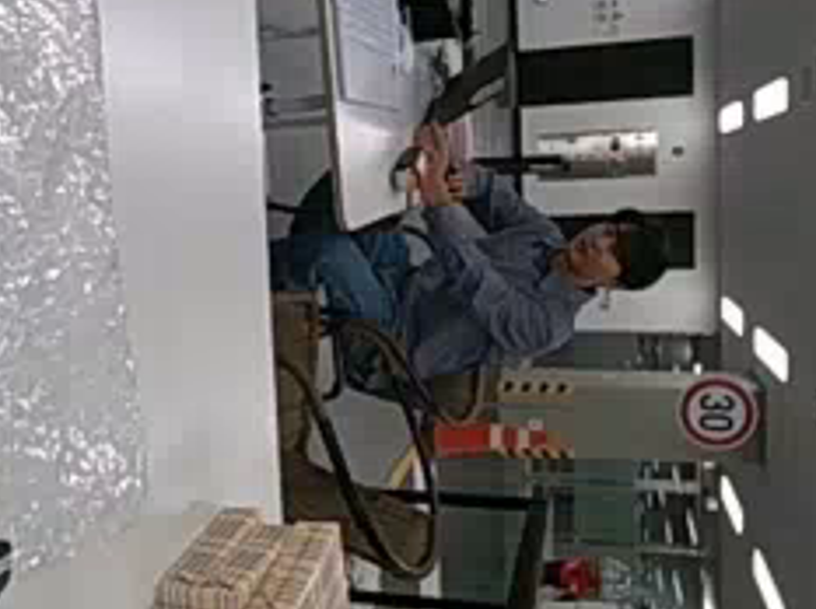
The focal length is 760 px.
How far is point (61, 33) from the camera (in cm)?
33.4
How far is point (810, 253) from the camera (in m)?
5.852
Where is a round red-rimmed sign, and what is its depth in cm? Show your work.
Location: (716, 411)
Edges: (681, 414), (758, 414)
Apparent size = 758 - 681 = 77 px
Physical size ≈ 44.6 cm
Depth = focal length * physical size / apparent size = 760 * 44.6 / 77 = 440.2 cm
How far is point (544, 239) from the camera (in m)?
2.053
